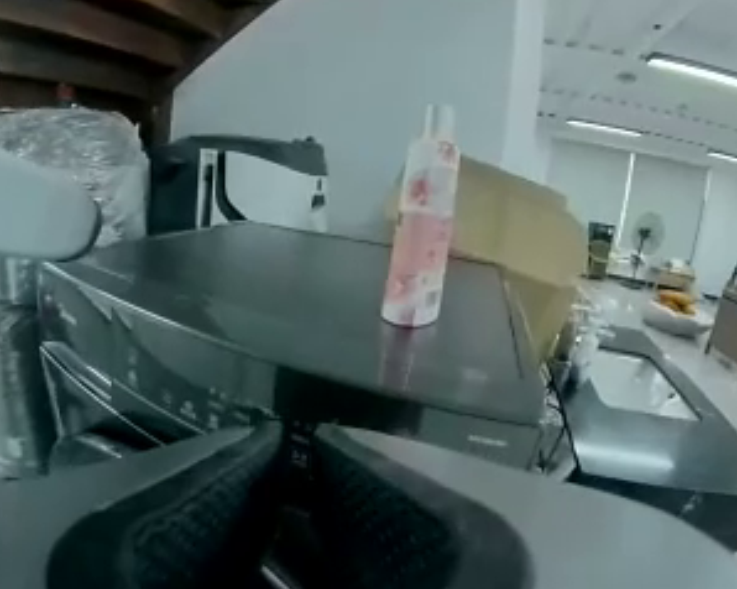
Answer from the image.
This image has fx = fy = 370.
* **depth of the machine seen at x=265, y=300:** 38 cm
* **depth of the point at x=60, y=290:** 36 cm
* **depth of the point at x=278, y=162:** 121 cm
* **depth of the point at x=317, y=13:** 141 cm
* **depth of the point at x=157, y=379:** 31 cm
